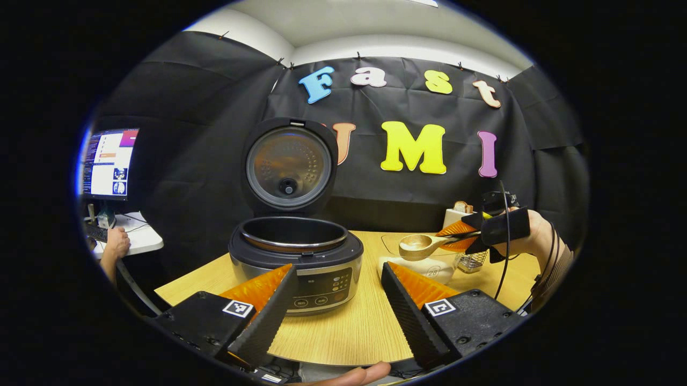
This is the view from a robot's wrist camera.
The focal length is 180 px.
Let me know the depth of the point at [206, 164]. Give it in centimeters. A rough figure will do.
62 cm
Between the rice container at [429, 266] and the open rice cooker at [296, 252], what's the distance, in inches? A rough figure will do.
10 in
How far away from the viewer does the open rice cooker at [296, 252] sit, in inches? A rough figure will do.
7 in
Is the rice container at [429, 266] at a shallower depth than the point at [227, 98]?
yep
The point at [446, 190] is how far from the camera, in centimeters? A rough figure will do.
68 cm
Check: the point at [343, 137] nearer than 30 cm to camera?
nope
